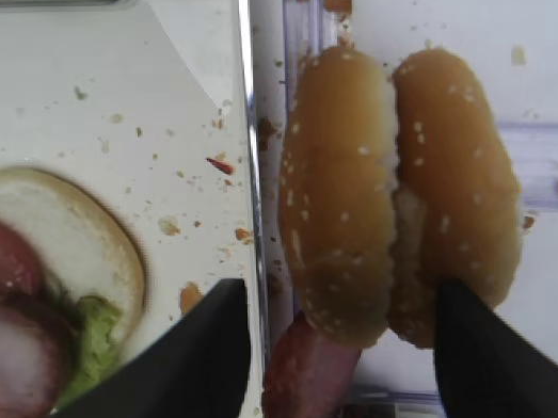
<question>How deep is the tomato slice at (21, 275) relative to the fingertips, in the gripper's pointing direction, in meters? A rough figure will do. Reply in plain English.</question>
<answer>The forward offset of the tomato slice at (21, 275) from the gripper's fingertips along the gripper's pointing direction is 0.07 m.</answer>
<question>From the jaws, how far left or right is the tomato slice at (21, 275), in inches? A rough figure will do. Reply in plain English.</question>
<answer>Taken left-right from the claw, the tomato slice at (21, 275) is located 5 in left.</answer>
